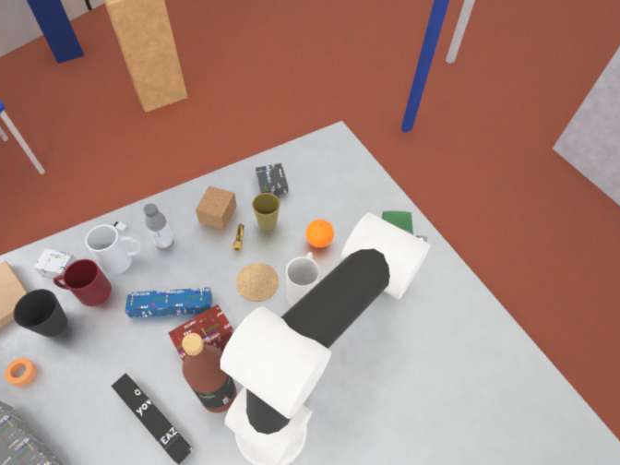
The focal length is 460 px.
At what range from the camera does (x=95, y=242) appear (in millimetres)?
1065

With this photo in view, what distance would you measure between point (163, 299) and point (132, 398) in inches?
8.68

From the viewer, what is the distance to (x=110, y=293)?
1068 mm

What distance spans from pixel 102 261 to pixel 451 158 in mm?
2035

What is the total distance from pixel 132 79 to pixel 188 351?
2.349 m

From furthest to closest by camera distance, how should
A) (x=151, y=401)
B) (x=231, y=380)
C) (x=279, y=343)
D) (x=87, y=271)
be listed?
(x=87, y=271) > (x=151, y=401) > (x=231, y=380) > (x=279, y=343)

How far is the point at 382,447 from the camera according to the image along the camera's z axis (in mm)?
908

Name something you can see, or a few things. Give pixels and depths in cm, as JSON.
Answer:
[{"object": "mug", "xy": [113, 255], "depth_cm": 103.7}, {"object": "box", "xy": [208, 329], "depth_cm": 95.3}, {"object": "bottle", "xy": [207, 375], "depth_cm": 76.3}]

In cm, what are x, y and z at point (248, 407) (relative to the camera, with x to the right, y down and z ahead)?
(-9.8, 28.0, 73.3)

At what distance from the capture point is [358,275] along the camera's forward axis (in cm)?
71.6

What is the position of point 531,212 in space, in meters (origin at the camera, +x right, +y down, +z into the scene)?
(1.116, -0.100, 2.382)

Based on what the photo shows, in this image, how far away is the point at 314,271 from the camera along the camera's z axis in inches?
40.80

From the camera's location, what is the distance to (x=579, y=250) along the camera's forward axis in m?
2.264

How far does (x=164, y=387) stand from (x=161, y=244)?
0.343 meters

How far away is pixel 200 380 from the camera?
0.766 m

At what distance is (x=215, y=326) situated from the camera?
37.70 inches

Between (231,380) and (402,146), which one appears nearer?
(231,380)
